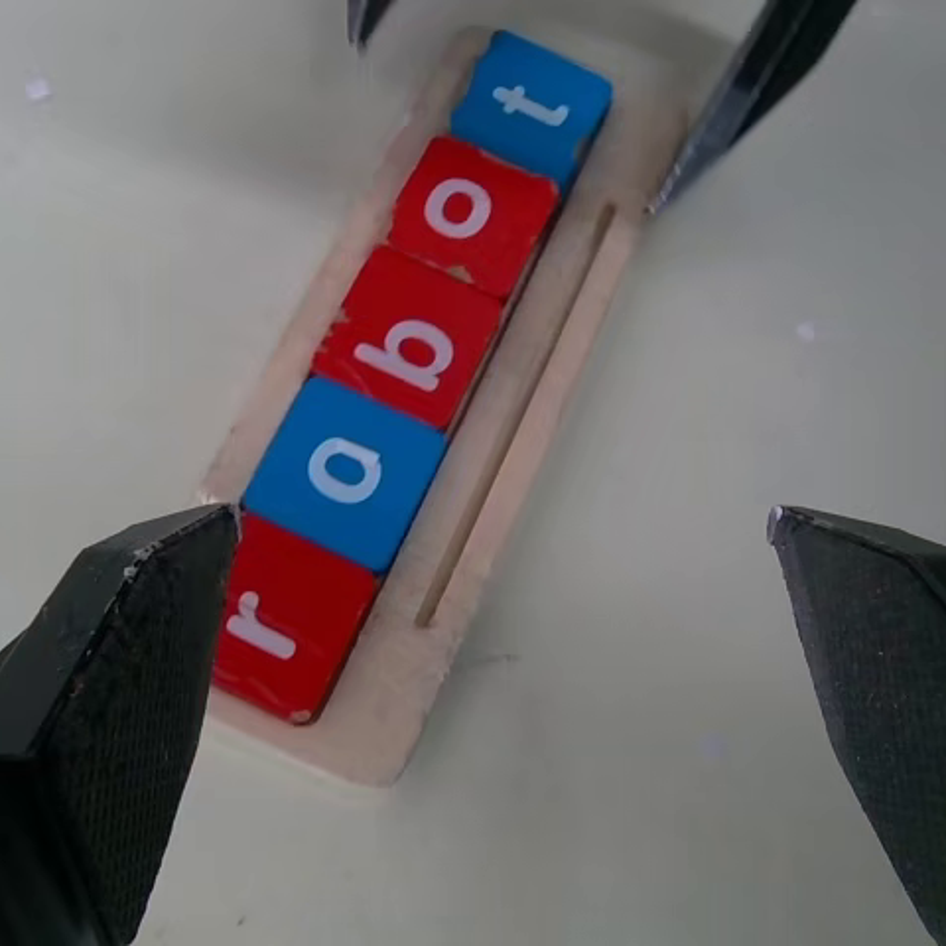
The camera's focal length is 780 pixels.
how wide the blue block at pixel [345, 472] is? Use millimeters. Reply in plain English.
Around 32mm across.
